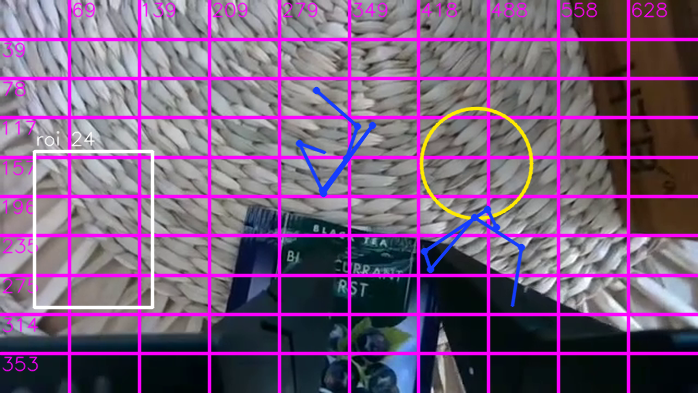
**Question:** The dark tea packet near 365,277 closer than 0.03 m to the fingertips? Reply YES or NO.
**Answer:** YES

